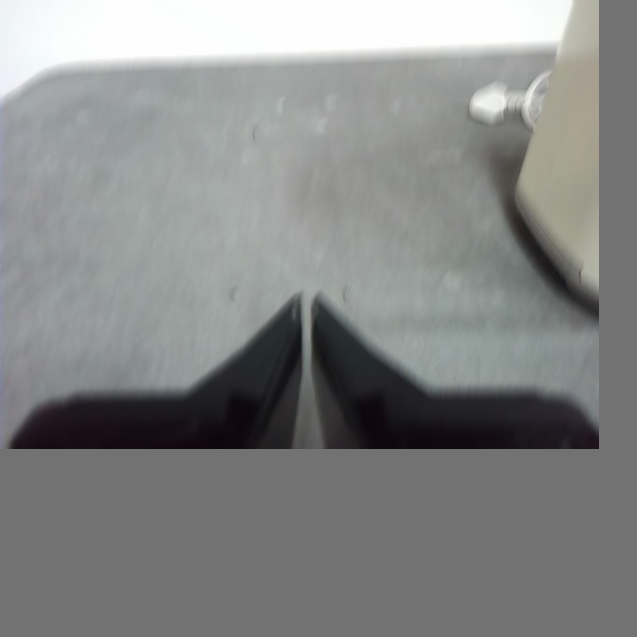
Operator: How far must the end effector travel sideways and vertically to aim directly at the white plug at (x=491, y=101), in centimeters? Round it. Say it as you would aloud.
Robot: Twenty-one centimetres right, three centimetres up.
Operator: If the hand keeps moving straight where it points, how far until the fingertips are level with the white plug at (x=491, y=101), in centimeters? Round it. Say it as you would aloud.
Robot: Thirty-nine centimetres.
